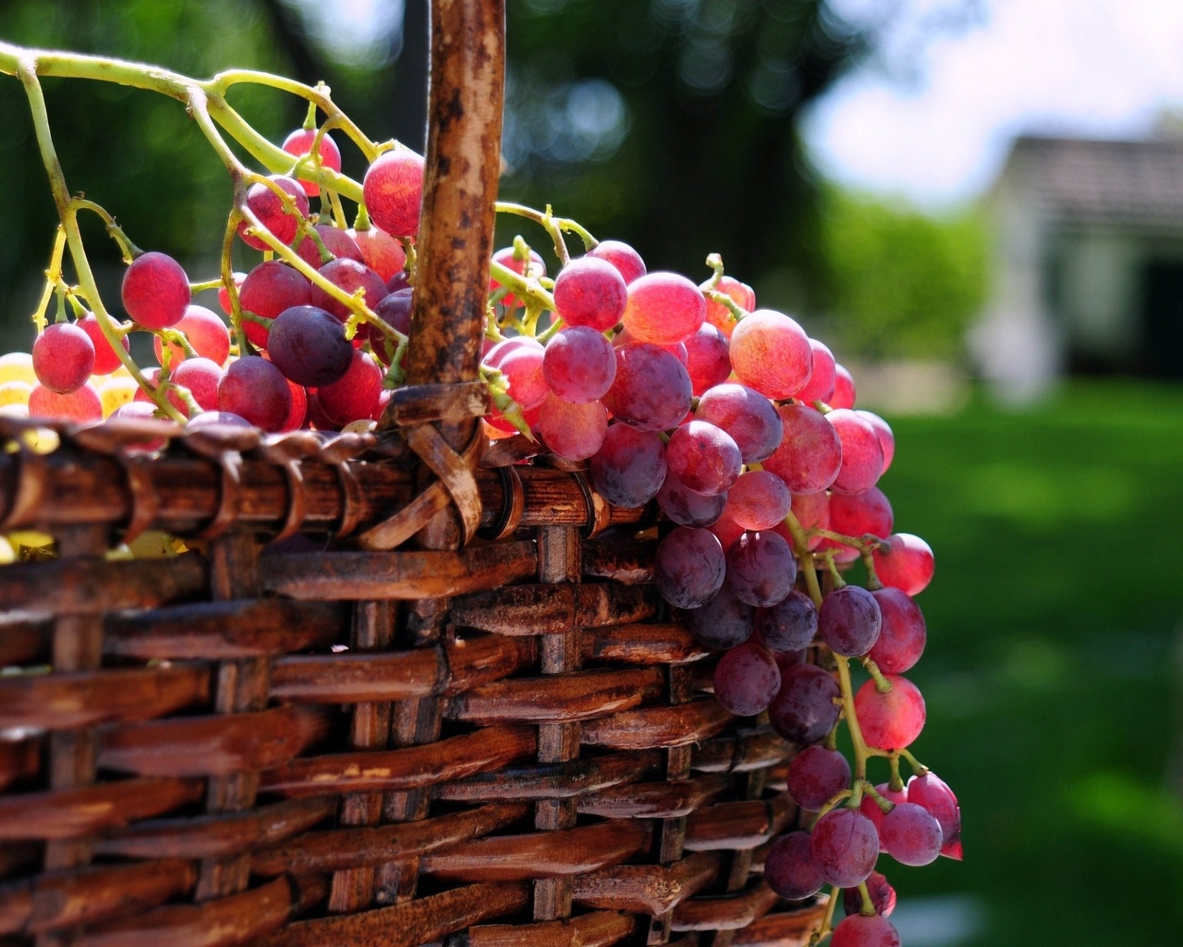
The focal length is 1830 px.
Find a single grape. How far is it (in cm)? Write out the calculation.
Pixel: (898, 633)
Edges: (896, 588), (899, 672)
Span in the image = sqrt((899 - 896)^2 + (672 - 588)^2) = 84 px
Real span: about 2.1 cm
Distance from the camera = focal length * real span / span in the image = 1830 * 2.1 / 84 = 45.8 cm
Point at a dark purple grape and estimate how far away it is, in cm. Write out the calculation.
Pixel: (805, 705)
Edges: (794, 743), (816, 667)
Span in the image = sqrt((816 - 794)^2 + (743 - 667)^2) = 79 px
Real span: about 2.0 cm
Distance from the camera = focal length * real span / span in the image = 1830 * 2.0 / 79 = 46.3 cm
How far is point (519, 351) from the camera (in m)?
0.425
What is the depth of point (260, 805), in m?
0.382
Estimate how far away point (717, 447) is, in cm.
42.2
